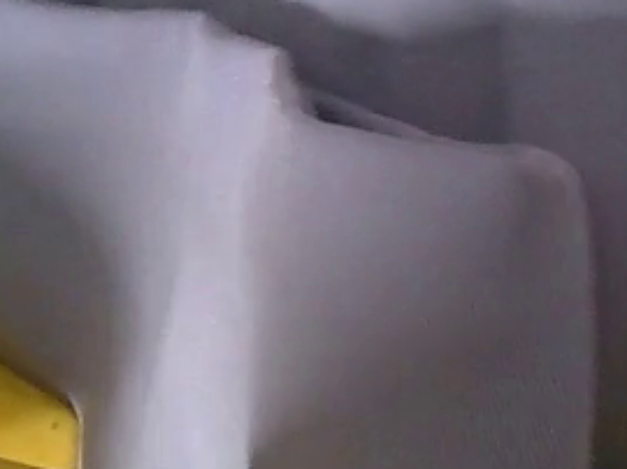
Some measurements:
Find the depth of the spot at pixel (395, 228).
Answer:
8.3 centimetres
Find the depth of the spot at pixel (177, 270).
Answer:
13.8 centimetres
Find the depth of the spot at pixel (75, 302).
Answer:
16.9 centimetres
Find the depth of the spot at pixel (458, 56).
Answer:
10.3 centimetres
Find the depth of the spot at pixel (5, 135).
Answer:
15.9 centimetres
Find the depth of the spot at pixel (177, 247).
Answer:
13.7 centimetres
